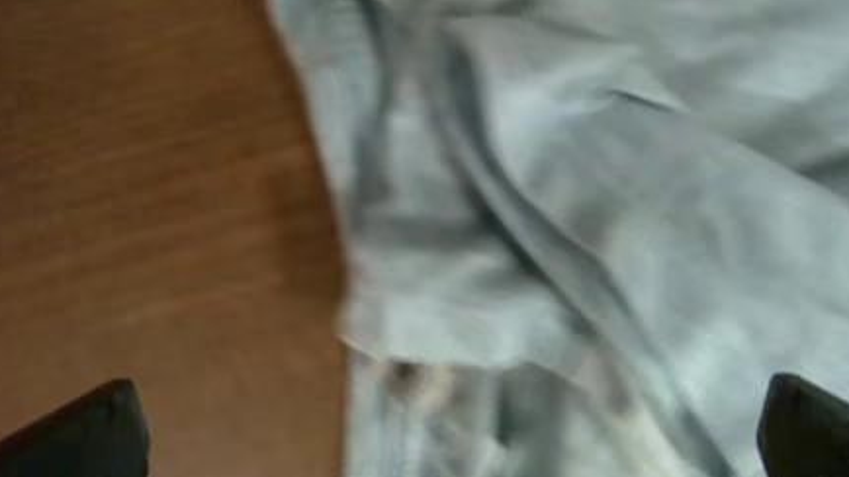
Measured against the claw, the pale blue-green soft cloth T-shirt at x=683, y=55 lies right.
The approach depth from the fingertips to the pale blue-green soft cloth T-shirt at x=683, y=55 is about 10.1 centimeters.
